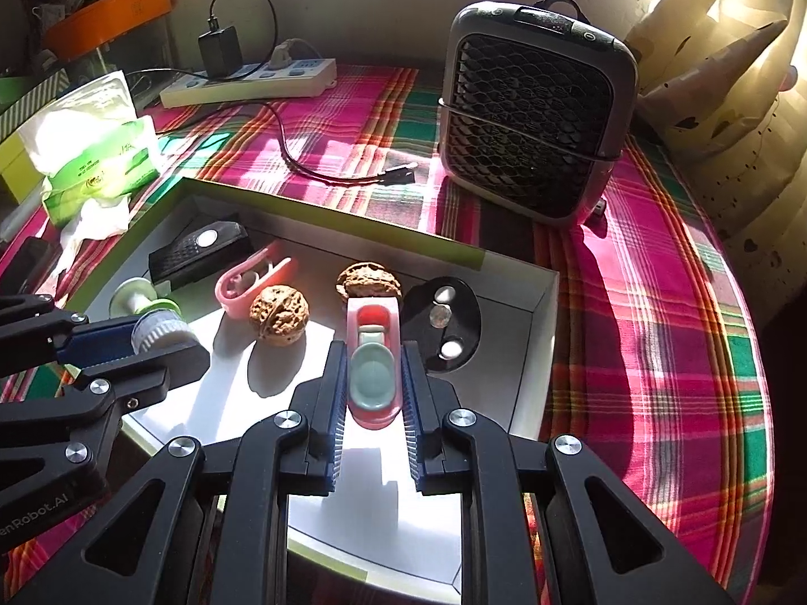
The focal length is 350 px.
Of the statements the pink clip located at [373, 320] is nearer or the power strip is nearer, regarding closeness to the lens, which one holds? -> the pink clip is nearer
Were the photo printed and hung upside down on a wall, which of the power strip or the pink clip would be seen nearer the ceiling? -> the pink clip
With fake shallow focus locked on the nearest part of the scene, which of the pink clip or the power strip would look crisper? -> the pink clip
